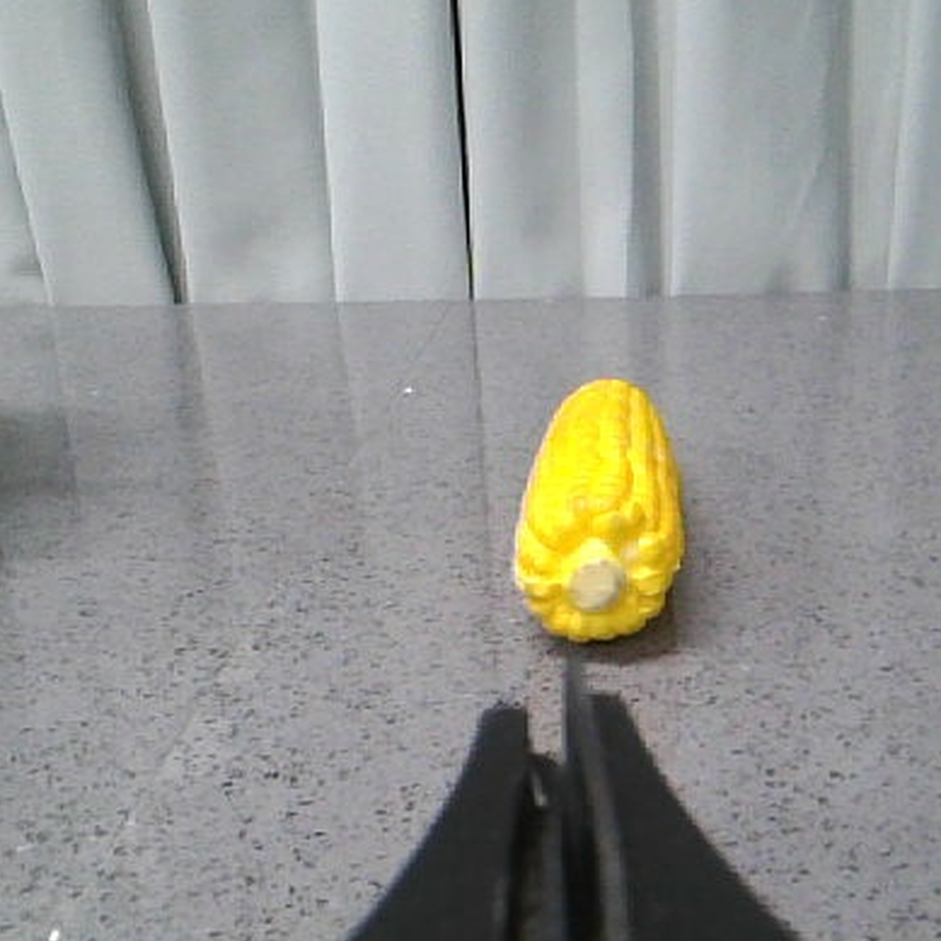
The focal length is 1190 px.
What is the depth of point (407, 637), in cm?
35.8
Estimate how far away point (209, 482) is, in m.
0.487
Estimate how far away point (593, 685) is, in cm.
32.8
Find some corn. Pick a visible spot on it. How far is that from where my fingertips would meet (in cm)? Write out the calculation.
Where the fingertips would meet: pixel (565, 794), depth ≈ 11.7 cm
Corn: pixel (598, 530), depth ≈ 32.7 cm
Ahead = object depth - fingertip depth = 32.7 - 11.7 = 21.0 cm
Right of the fingertips ≈ 1.5 cm
Down from the fingertips ≈ -1.4 cm
Total distance = √(ahead² + right² + down²) = √(21.0² + 1.5² + (-1.4)²) = 21.1 cm
